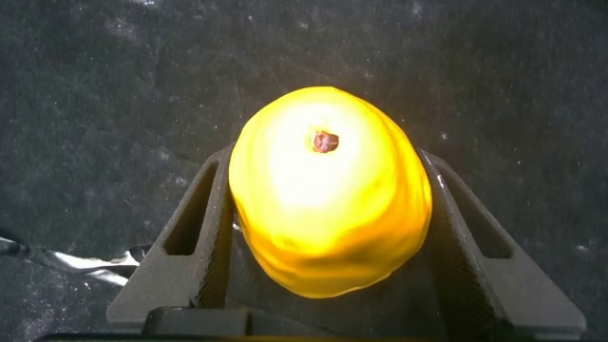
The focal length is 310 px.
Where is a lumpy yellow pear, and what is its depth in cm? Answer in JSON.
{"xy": [330, 188], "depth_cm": 7.3}
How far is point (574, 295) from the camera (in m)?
0.146
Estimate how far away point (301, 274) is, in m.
0.087
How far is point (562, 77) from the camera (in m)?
0.144
